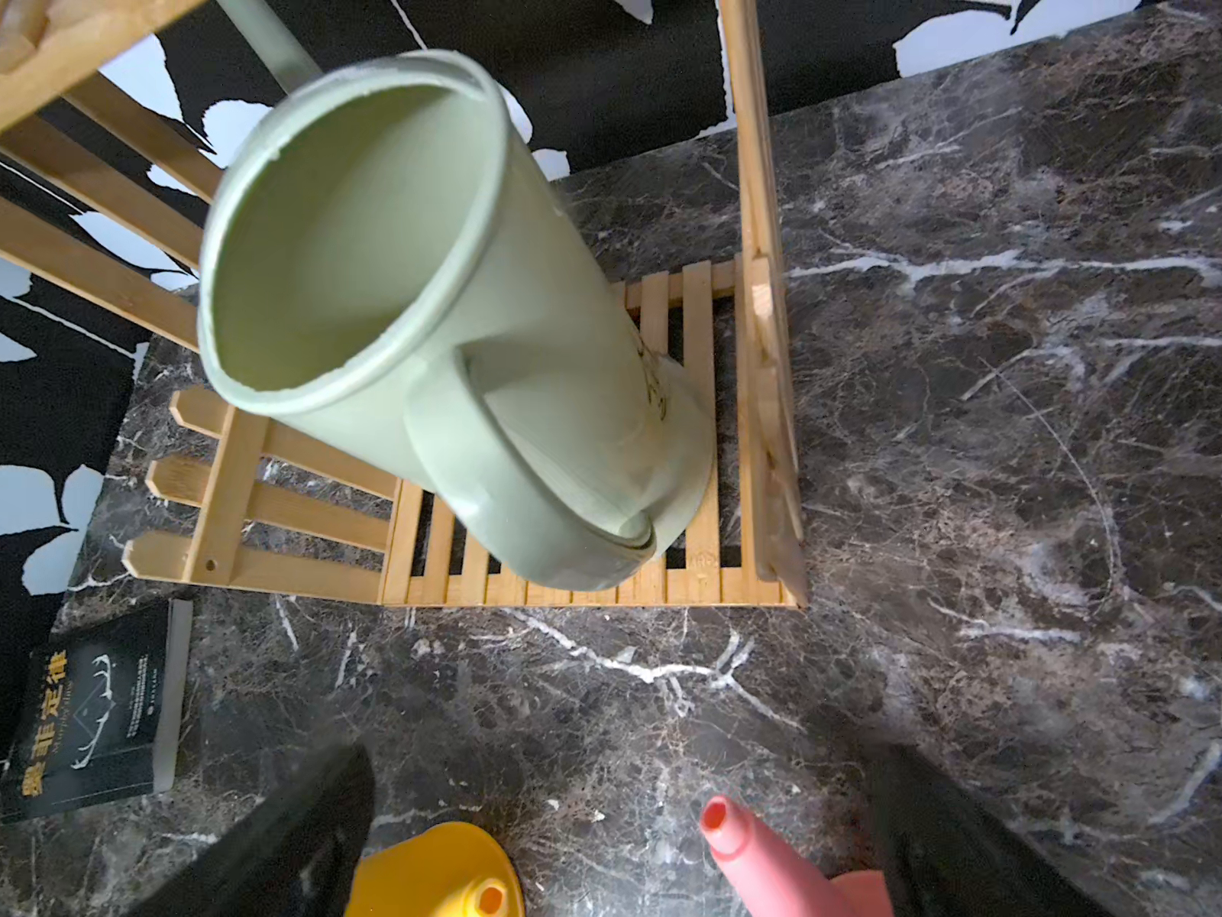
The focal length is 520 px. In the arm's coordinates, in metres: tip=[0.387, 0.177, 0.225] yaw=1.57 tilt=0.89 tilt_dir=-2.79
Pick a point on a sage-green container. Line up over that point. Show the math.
Sage-green container: at (441, 319)
Spot straight below the gripper: (769, 708)
Error right in the picture ≈ -0.039 m
Error up in the picture ≈ 0.090 m
Picture right, in the arm's axes = (cos(yaw), sin(yaw)) = (cos(1.57), sin(1.57)) = (0.001, 1.000)
Picture up, in the arm's axes = (-sin(yaw), cos(yaw)) = (-1.000, 0.001)
Move = error right · picture right + error up · picture up = -0.039 · (0.001, 1.000) + 0.090 · (-1.000, 0.001) = (-0.090, -0.039) m
Target = tip + move = (0.387, 0.177) + (-0.090, -0.039) = (0.297, 0.138) m
Length of the move = √((-0.090)² + (-0.039)²) = 0.098 m
Lined up already (within 0.02 m)? 0.098 ≥ 0.02, so no
